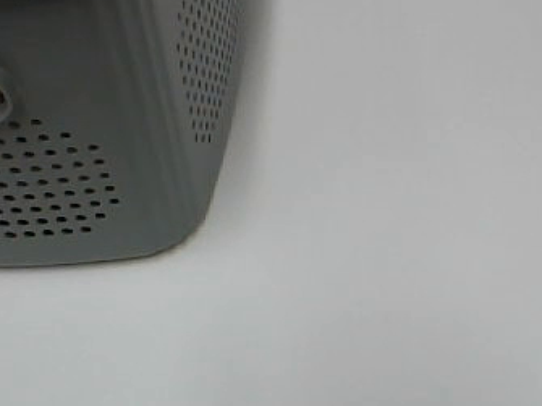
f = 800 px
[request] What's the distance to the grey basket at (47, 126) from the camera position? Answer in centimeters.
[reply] 37.3 cm
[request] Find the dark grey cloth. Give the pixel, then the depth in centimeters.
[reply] I don't see any dark grey cloth in this image.
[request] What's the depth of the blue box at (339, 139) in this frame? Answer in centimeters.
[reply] I'd need a view that shows the blue box, and this one doesn't.
